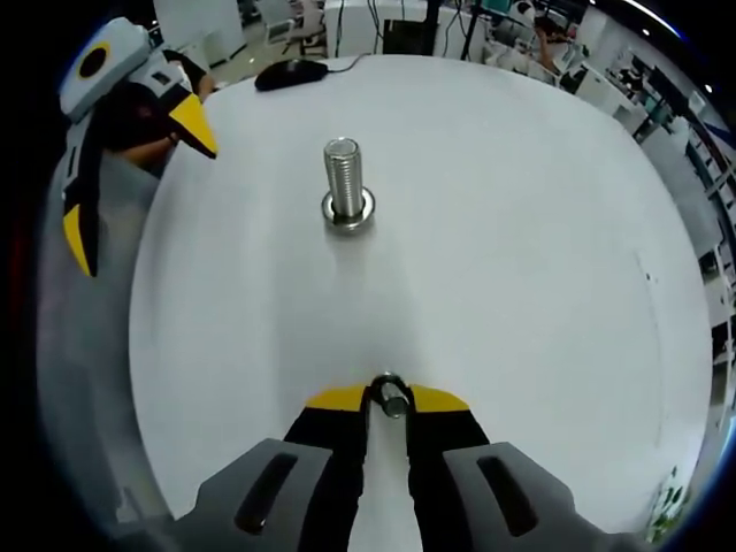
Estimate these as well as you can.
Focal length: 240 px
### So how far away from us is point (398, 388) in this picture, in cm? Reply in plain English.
I'd estimate 12.2 centimeters.

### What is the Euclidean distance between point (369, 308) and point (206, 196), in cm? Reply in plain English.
They're about 19.0 centimeters apart.

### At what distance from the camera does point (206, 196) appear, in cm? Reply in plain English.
Estimated at 18.2 centimeters.

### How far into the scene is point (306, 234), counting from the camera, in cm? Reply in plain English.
I'd say 16.7 centimeters.

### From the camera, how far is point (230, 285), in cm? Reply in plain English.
That's 15.3 centimeters.

